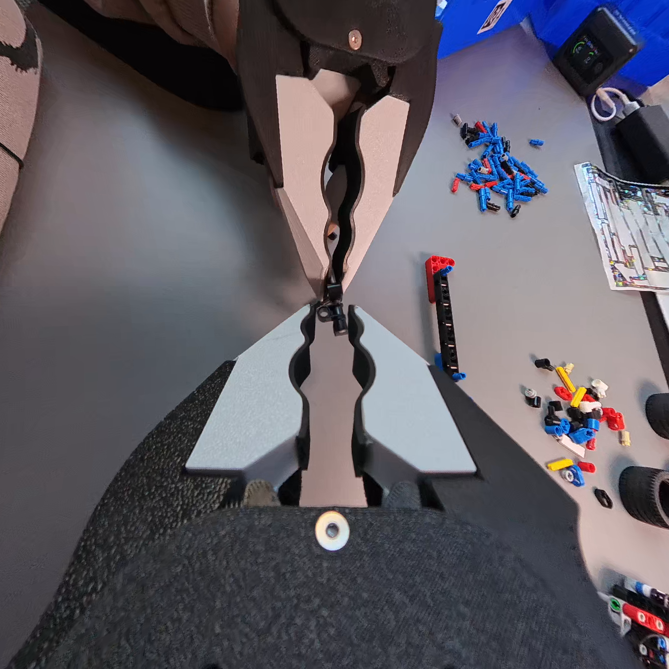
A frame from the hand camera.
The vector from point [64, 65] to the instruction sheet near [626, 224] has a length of 55.4 cm.
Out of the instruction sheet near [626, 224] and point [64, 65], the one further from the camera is the instruction sheet near [626, 224].
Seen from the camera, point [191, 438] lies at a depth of 6.9 cm.
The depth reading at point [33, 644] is 4.1 cm.
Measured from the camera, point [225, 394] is 8.2 cm away.
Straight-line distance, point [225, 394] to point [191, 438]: 1.5 cm.
